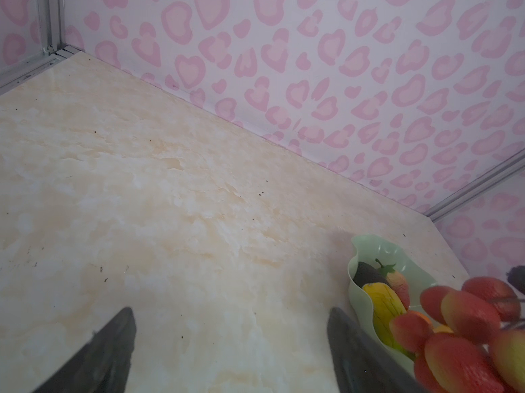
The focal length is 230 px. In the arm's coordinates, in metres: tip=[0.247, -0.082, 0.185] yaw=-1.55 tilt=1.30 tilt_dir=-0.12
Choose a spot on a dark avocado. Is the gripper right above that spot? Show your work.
Dark avocado: pixel (367, 274)
Spot straight below the gripper: (143, 388)
Gap right in the picture ≈ 0.314 m
Gap up in the picture ≈ 0.143 m
Picture right, in the arm's axes = (cos(yaw), sin(yaw)) = (cos(-1.55), sin(-1.55)) = (0.021, -1.000)
Picture up, in the arm's axes = (-sin(yaw), cos(yaw)) = (1.000, 0.021)
Move = gap right × picture right + gap up × picture up = 0.314 × (0.021, -1.000) + 0.143 × (1.000, 0.021) = (0.150, -0.311) m
Goal = tip + move = (0.247, -0.082) + (0.150, -0.311) = (0.397, -0.393) m
Distance to move = √(0.150² + (-0.311)²) = 0.345 m
Lined up (within 0.02 m)? 0.345 ≥ 0.02, so no
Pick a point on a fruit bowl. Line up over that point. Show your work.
Fruit bowl: pixel (371, 246)
Spot straight below the gripper: (143, 388)
Gap right in the picture ≈ 0.349 m
Gap up in the picture ≈ 0.197 m
Picture right, in the arm's axes = (cos(yaw), sin(yaw)) = (cos(-1.55), sin(-1.55)) = (0.021, -1.000)
Picture up, in the arm's axes = (-sin(yaw), cos(yaw)) = (1.000, 0.021)
Move = gap right × picture right + gap up × picture up = 0.349 × (0.021, -1.000) + 0.197 × (1.000, 0.021) = (0.204, -0.345) m
Goal = tip + move = (0.247, -0.082) + (0.204, -0.345) = (0.451, -0.427) m
Distance to move = √(0.204² + (-0.345)²) = 0.401 m
Lined up before the move (within 0.02 m)? 0.401 ≥ 0.02, so no
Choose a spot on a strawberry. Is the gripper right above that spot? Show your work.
Strawberry: pixel (396, 280)
Spot straight below the gripper: (143, 388)
Gap right in the picture ≈ 0.373 m
Gap up in the picture ≈ 0.140 m
Picture right, in the arm's axes = (cos(yaw), sin(yaw)) = (cos(-1.55), sin(-1.55)) = (0.021, -1.000)
Picture up, in the arm's axes = (-sin(yaw), cos(yaw)) = (1.000, 0.021)
Move = gap right × picture right + gap up × picture up = 0.373 × (0.021, -1.000) + 0.140 × (1.000, 0.021) = (0.148, -0.370) m
Goal = tip + move = (0.247, -0.082) + (0.148, -0.370) = (0.395, -0.452) m
Distance to move = √(0.148² + (-0.370)²) = 0.399 m
Lined up (within 0.02 m)? 0.399 ≥ 0.02, so no
